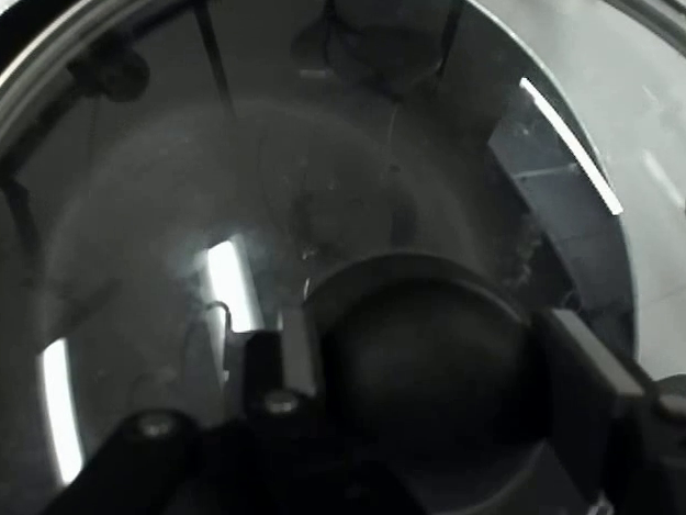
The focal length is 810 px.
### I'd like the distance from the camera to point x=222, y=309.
21.1 cm

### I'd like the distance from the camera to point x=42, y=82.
20.8 cm

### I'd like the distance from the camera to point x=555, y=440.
16.0 cm

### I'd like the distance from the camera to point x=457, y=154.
22.5 cm

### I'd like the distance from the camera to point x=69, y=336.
20.8 cm

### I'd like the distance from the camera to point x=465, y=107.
22.7 cm

